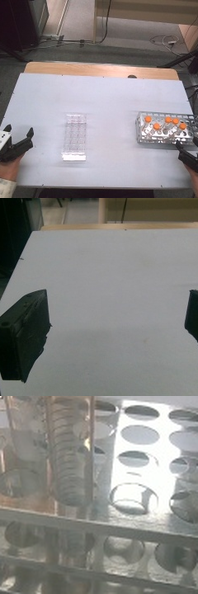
1. In three-dimensional space, how far apart are the surface at [58, 477] and the surface at [14, 480], in centimetres?
2 cm
2. Please tell me the depth of the surface at [139, 573] as seen from the camera.
[A] 29 cm
[B] 14 cm
B
3. At what distance from the camera does the surface at [23, 590] appear?
[A] 15 cm
[B] 33 cm
A
4. Which of these is closer to the viewer: the surface at [14, 480] or the surface at [69, 428]?
[A] the surface at [69, 428]
[B] the surface at [14, 480]
A
